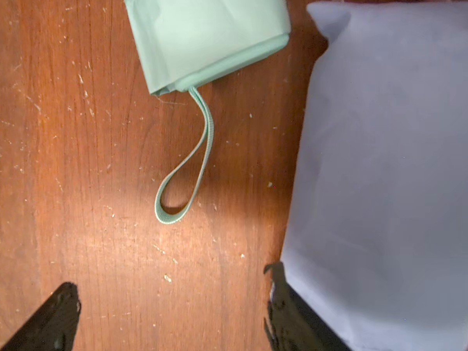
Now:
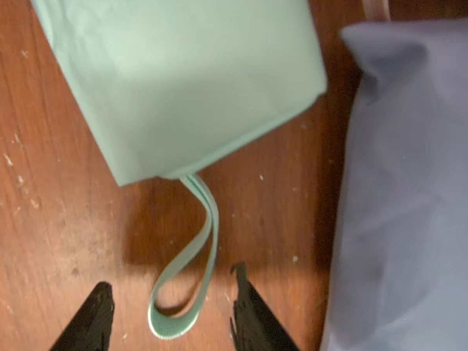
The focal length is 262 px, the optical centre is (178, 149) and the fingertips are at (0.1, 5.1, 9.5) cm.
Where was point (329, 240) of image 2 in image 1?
[294, 168]
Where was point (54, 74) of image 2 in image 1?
[120, 25]
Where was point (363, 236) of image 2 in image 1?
[308, 147]
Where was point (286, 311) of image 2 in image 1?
[259, 226]
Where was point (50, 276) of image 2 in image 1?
[92, 167]
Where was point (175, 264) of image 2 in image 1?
[178, 168]
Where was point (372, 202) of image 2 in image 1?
[316, 120]
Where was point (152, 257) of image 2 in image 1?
[164, 164]
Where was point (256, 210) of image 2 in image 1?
[244, 140]
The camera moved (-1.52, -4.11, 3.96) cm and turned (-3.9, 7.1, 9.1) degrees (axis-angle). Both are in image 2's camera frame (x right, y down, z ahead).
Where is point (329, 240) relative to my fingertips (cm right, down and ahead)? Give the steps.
Match in image 1: (294, 168)
Lens distortion: small
Without the rotation = (294, 168) rotated by (3.9, -7.1, -9.1) degrees = (257, 135)
Parallax in y = 135 - 240 = -105 px
Pixels from centre = 135 - 149 = -14 px
Depth = (focal length · move down - pixels from centre · move ahead) / parallax = (262 · (-4.11) - (-14) · 3.96) / (-105) = (-1076.82 - (-55.44)) / (-105) = -1021.38 / (-105) = 9.7 cm
Right of the camera ≈ 5.6 cm
Down from the camera ≈ 3.2 cm
From the fingertips = (right, down, depth) - fingertips = (5.6, 3.2, 9.7) - (0.1, 5.1, 9.5) = (5.5, -1.9, 0.2) cm
Between the fingers? no
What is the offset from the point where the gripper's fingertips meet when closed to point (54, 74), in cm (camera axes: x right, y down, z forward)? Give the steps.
Match in image 1: (120, 25)
Lens distortion: small, but non-square pixels can throw off triangulation
Depth by eye ≈ 9.5 cm
Right of the camera ≈ -4.5 cm
Down from the camera ≈ -2.5 cm
From the fingertips = (right, down, depth) - fingertips = (-4.5, -2.5, 9.5) - (0.1, 5.1, 9.5) = (-4.6, -7.6, 0.0) cm
Between the fingers? no
